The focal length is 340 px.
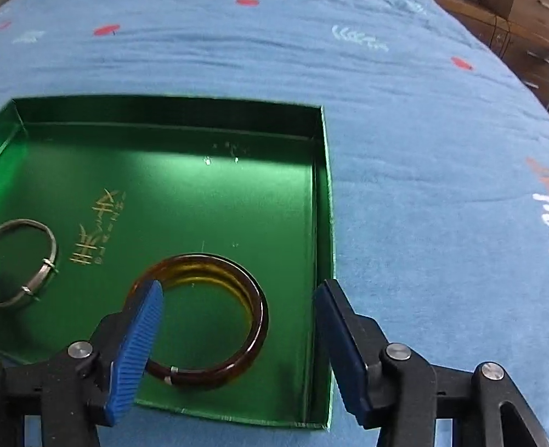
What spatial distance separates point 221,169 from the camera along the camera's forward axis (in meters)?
0.245

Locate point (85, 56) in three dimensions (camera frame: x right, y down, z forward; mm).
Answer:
(-246, -218, 356)

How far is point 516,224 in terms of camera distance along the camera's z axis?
24.1 centimetres

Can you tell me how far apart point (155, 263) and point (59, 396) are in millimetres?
142

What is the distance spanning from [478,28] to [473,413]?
155.3cm

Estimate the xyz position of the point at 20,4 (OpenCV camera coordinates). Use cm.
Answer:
(-69.5, -60.3, 58.8)

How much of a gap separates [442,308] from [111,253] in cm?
21.2

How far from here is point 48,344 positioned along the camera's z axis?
0.504 feet

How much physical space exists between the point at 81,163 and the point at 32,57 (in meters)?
0.308

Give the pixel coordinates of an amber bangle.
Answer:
[232, 339]

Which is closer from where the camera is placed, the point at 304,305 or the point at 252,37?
the point at 304,305

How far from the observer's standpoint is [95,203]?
0.216 meters

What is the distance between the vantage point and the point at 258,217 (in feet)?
0.731

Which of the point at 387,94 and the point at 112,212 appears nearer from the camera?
the point at 112,212

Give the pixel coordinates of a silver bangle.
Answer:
(12, 262)

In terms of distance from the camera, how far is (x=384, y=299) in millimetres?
195

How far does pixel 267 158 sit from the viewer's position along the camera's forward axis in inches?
10.04

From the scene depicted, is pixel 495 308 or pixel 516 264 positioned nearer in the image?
pixel 495 308

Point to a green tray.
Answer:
[320,207]

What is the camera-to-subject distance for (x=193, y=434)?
140 millimetres
